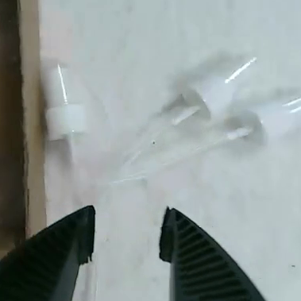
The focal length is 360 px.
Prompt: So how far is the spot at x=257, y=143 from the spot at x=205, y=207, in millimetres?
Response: roughly 50 millimetres

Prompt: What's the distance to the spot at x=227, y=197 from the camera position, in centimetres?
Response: roughly 22.2 centimetres

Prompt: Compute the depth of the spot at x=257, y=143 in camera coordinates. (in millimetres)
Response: roughly 224 millimetres

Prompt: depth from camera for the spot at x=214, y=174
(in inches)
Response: roughly 8.8 inches

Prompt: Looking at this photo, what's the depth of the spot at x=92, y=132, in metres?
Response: roughly 0.218 metres

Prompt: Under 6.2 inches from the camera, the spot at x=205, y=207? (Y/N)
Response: N

